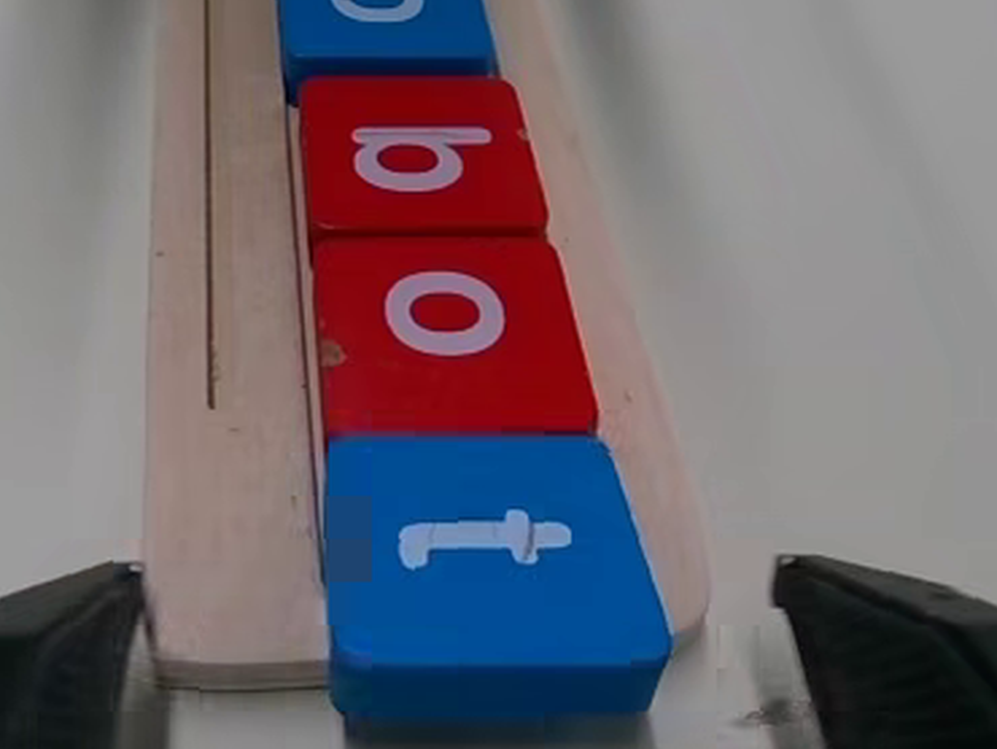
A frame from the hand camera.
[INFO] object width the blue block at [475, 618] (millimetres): 31
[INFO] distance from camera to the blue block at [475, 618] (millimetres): 97
